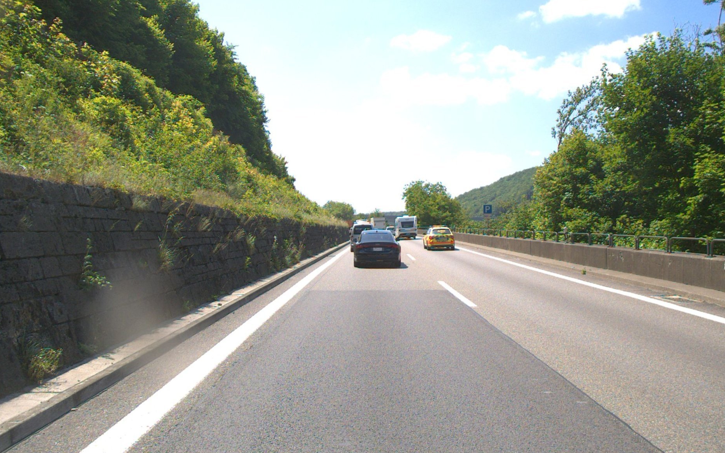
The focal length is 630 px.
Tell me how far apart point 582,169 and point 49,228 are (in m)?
33.1

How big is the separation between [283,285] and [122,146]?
5.47 meters

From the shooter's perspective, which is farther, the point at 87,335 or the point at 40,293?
the point at 87,335

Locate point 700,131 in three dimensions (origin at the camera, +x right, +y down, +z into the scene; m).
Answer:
(11.77, -3.13, 21.76)

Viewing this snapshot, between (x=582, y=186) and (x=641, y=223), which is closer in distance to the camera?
(x=641, y=223)

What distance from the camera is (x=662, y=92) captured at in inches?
929

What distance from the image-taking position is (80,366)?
20.8 ft

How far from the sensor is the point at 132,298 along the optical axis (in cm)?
837

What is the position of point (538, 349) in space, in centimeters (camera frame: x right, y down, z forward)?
(226, 151, 806)

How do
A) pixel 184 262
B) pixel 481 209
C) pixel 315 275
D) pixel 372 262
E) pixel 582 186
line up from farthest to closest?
pixel 481 209
pixel 582 186
pixel 372 262
pixel 315 275
pixel 184 262

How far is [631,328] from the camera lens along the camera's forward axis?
9660mm

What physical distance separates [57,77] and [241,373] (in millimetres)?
12039

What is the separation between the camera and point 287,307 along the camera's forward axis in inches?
483

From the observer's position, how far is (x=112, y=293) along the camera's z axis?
307 inches

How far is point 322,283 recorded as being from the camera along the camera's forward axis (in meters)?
17.7

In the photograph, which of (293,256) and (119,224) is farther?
(293,256)

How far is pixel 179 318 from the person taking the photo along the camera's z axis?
32.3 ft

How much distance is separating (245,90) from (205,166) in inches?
2037

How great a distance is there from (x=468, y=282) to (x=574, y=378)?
11.9 m

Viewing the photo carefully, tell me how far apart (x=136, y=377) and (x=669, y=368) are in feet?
18.9

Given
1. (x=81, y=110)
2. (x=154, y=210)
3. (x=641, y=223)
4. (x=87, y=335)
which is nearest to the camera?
(x=87, y=335)

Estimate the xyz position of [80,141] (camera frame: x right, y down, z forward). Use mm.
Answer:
(-5782, -1655, 12941)

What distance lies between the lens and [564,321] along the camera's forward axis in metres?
10.4
